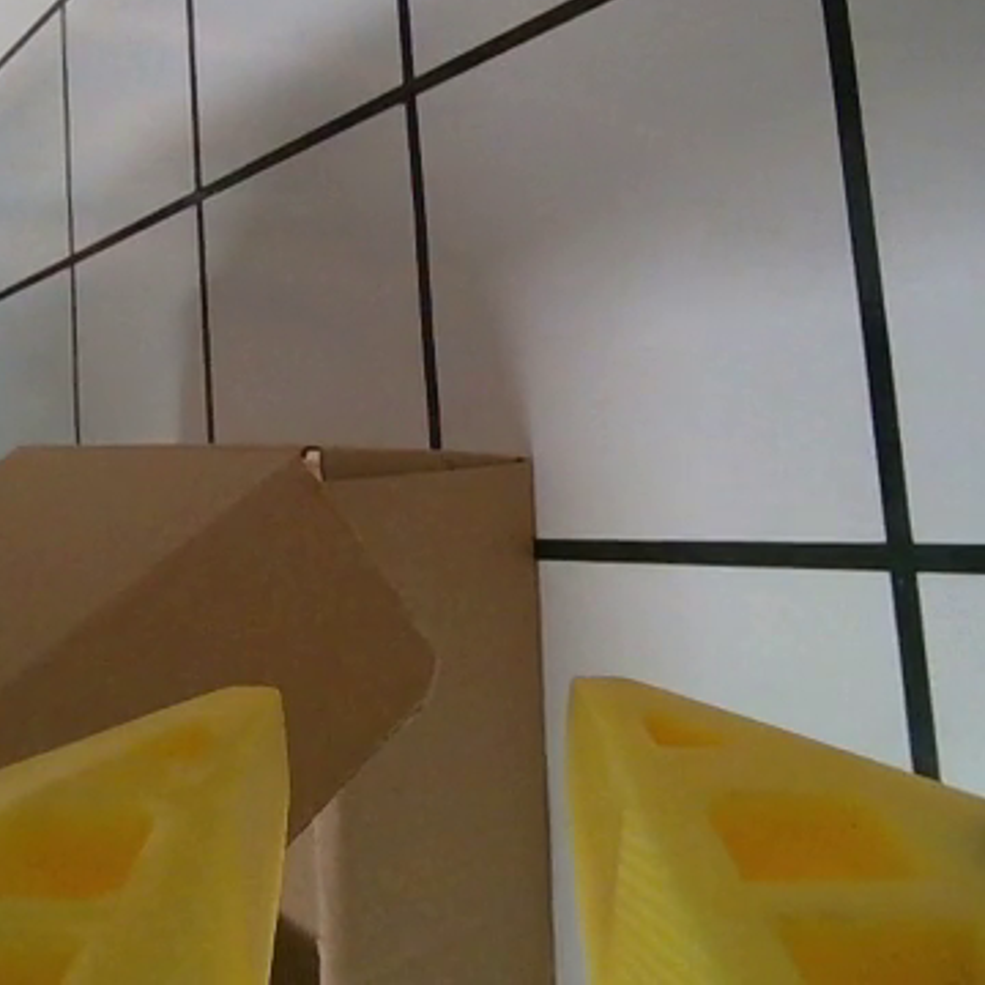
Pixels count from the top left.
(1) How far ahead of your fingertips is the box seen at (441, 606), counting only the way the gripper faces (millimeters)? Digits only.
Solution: 87
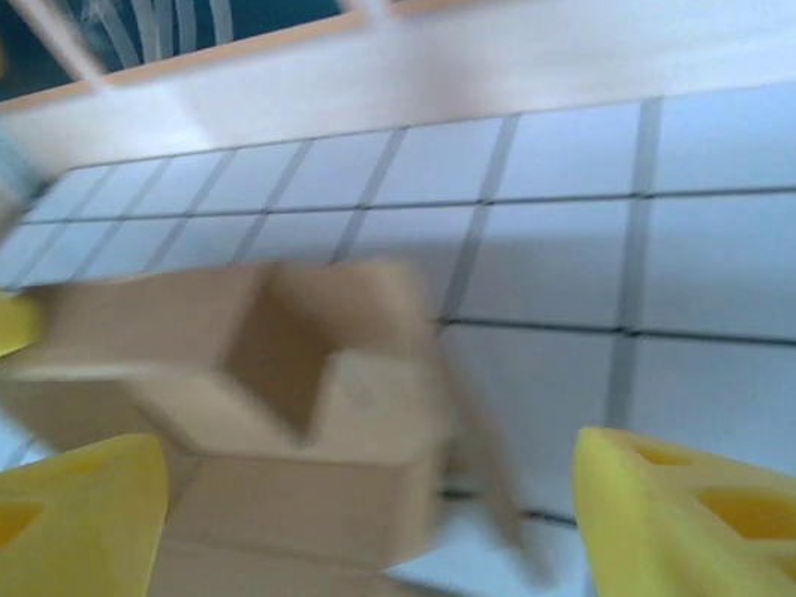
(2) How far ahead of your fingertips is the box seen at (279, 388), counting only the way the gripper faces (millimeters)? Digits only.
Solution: 96
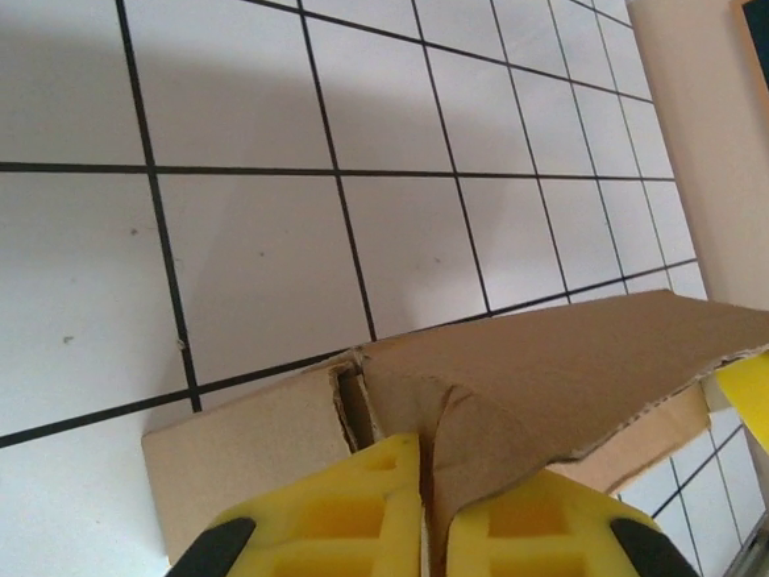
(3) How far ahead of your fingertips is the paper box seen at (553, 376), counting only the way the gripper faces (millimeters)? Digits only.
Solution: 6
